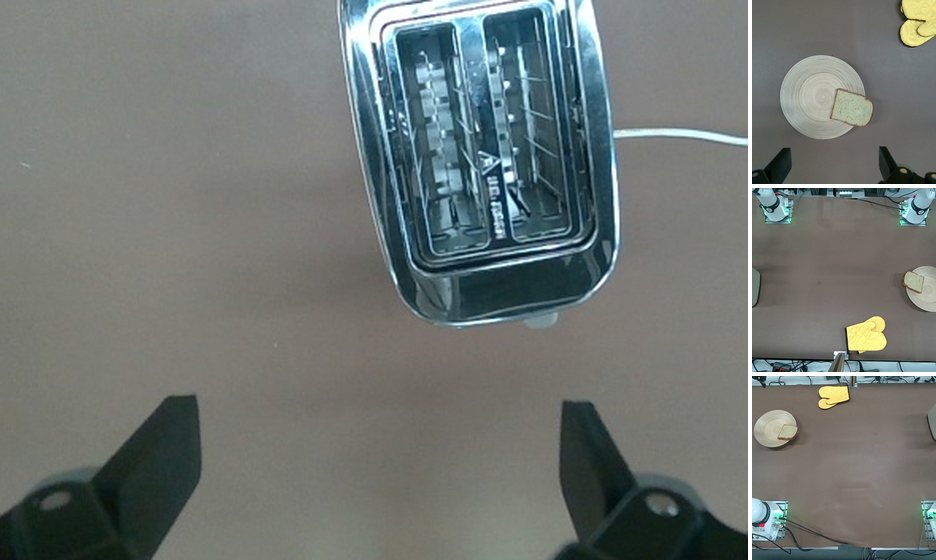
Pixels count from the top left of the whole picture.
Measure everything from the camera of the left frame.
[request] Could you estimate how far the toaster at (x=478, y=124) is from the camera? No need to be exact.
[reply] 38 centimetres.
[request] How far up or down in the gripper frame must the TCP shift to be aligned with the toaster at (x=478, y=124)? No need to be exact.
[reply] Up 8 centimetres.
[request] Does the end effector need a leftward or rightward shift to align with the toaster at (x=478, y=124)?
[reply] Right.
